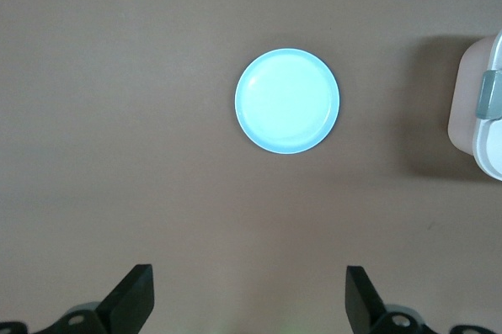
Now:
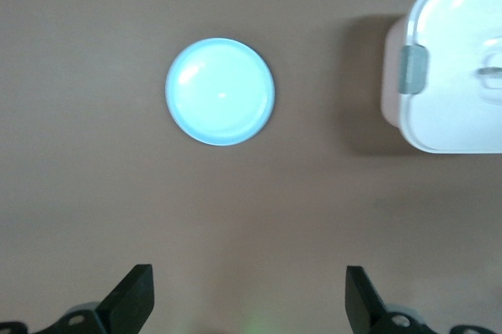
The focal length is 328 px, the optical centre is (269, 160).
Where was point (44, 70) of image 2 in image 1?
[122, 67]
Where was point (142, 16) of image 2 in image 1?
[219, 22]
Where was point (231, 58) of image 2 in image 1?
[300, 69]
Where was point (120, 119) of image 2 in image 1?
[187, 119]
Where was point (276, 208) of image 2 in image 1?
[328, 220]
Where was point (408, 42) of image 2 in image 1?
[493, 67]
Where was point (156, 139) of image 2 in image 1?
[218, 141]
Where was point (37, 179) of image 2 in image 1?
[103, 169]
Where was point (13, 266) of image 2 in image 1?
[73, 248]
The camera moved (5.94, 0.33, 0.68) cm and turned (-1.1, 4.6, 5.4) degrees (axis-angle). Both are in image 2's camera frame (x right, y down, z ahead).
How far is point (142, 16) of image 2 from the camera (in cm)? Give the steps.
Match in image 1: (219, 22)
Lens distortion: small
Without the rotation = (219, 22) rotated by (1.1, -4.6, -5.4) degrees = (178, 19)
Shift in x = 178 - 142 = 36 px
Pixels from centre = 178 - 269 = -91 px
Depth = (focal length * move right - pixels from centre * move ahead) / shift = (328 * 5.94 - (-91) * 0.68) / 36 = (1948.32 - (-61.88)) / 36 = 2010.2 / 36 = 55.8 cm
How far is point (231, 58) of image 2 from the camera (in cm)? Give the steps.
Match in image 1: (300, 69)
Lens distortion: small
Without the rotation = (300, 69) rotated by (1.1, -4.6, -5.4) degrees = (265, 61)
Shift in x = 265 - 231 = 34 px
Pixels from centre = 265 - 269 = -4 px
Depth = (focal length * move right - pixels from centre * move ahead) / shift = (328 * 5.94 - (-4) * 0.68) / 34 = (1948.32 - (-2.72)) / 34 = 1951.04 / 34 = 57.4 cm
